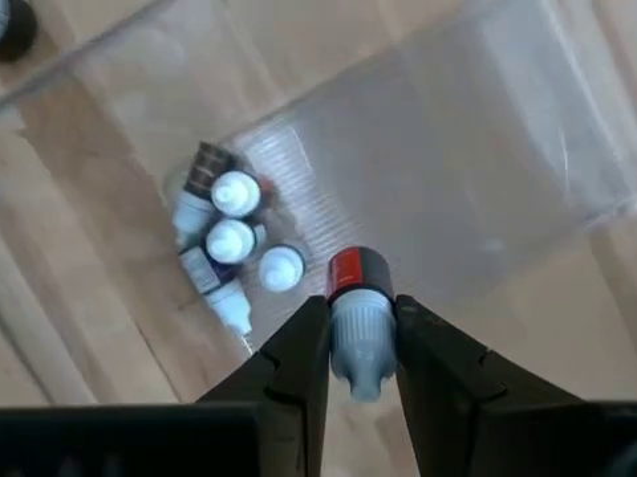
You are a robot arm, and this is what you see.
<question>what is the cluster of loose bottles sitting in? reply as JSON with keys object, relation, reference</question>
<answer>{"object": "cluster of small bottles", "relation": "in", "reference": "clear plastic bin"}</answer>
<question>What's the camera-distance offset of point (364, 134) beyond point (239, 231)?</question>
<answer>2.9 centimetres</answer>
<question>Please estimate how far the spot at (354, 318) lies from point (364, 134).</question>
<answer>12.9 centimetres</answer>
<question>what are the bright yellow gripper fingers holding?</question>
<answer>The gripper fingers are black, not yellow, and they're holding a small bottle with a pale nozzle cap.</answer>
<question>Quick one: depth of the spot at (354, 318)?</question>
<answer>9.8 centimetres</answer>
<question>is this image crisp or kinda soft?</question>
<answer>It's fairly soft, with fine details like label text too blurry to read.</answer>
